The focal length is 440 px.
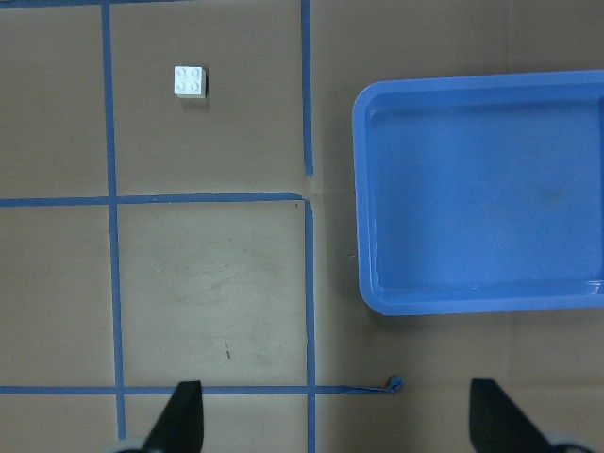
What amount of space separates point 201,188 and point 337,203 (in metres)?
0.167

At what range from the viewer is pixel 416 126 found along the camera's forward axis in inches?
20.42

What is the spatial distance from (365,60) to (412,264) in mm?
250

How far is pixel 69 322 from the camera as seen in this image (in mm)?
546

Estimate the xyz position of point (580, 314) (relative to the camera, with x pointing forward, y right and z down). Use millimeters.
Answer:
(524, 331, 107)

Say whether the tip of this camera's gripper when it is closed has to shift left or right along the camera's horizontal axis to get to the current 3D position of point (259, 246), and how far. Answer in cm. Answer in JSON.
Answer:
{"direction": "left", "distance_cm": 6.9}

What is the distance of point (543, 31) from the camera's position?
508 millimetres

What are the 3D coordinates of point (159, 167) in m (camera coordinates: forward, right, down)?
(0.533, -0.180, -0.071)

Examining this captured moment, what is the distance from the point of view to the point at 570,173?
51.5cm

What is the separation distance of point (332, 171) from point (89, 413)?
0.433 meters

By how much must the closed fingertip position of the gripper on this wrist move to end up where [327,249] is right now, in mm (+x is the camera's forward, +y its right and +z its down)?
(371, 15, -29)

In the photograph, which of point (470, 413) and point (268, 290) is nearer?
point (470, 413)

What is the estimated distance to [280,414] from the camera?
543 millimetres

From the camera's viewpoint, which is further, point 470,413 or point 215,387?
point 215,387

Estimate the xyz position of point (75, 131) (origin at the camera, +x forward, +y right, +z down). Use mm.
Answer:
(534, -283, -115)

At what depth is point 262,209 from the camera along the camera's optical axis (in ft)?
1.744

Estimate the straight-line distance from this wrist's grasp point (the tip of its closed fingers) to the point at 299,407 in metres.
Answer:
0.417

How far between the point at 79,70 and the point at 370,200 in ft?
1.269

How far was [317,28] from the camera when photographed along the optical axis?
0.518 metres

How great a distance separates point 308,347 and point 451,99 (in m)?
0.343

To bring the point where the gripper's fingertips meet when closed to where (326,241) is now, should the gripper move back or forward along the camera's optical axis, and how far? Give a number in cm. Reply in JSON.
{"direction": "forward", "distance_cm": 37.0}

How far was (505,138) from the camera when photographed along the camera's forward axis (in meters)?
0.516

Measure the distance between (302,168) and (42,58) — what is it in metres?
0.344

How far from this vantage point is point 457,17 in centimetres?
51.1
